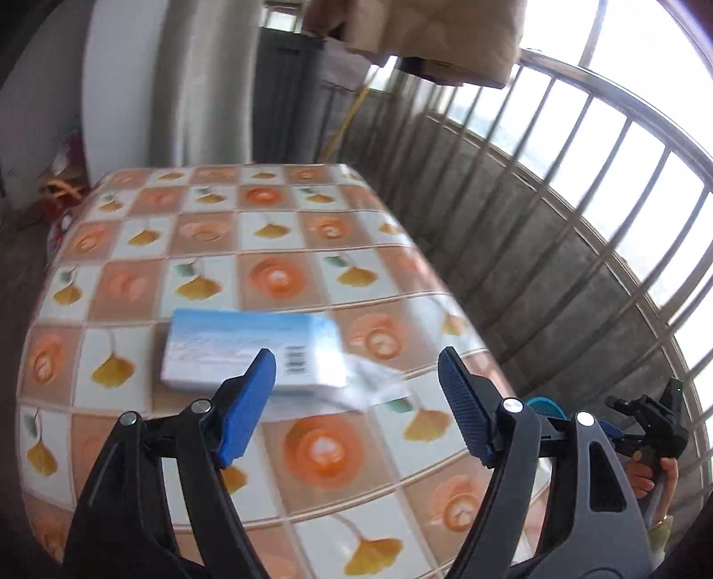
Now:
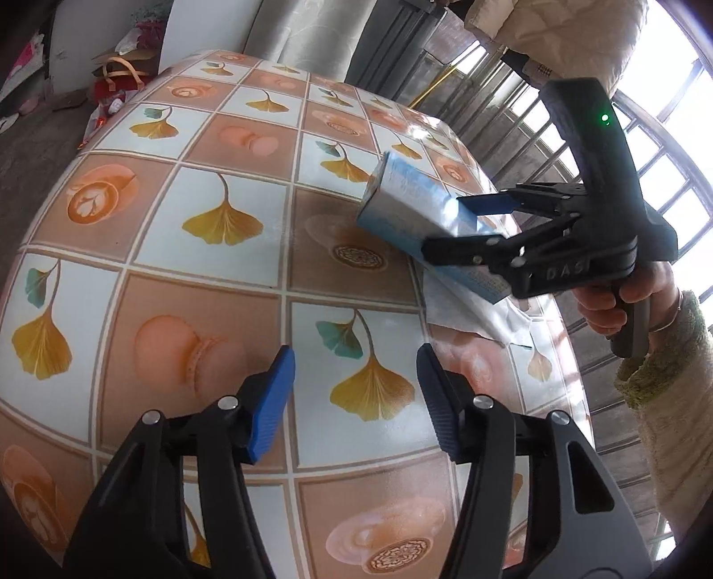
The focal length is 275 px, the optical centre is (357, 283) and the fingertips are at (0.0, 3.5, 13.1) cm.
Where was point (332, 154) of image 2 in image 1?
[188, 275]
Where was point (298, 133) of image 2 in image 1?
[163, 262]
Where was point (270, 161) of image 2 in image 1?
[140, 303]
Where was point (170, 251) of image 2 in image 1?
[88, 396]
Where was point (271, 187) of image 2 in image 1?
[139, 330]
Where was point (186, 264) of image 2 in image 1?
[98, 404]
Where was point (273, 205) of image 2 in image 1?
[141, 346]
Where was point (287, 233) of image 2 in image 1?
[149, 368]
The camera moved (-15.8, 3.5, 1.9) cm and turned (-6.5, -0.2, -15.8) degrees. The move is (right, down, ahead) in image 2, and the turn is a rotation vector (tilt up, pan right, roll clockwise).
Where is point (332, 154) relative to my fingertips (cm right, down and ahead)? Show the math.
In image 1: (188, 275)
Lens distortion: too large to triangulate
Estimated depth ≈ 25.6 cm
Right of the camera ≈ -2.5 cm
Down from the camera ≈ -13.1 cm
Offset = (right, down, depth) - fingertips = (-2.5, -13.1, 25.6) - (0.0, 3.5, 13.1) = (-2.5, -16.6, 12.5) cm
Between the fingers? no
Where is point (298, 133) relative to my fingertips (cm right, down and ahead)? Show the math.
In image 1: (163, 262)
Lens distortion: too large to triangulate
Estimated depth ≈ 25.3 cm
Right of the camera ≈ -6.2 cm
Down from the camera ≈ -15.8 cm
Offset = (right, down, depth) - fingertips = (-6.2, -15.8, 25.3) - (0.0, 3.5, 13.1) = (-6.2, -19.3, 12.2) cm
Between the fingers? no
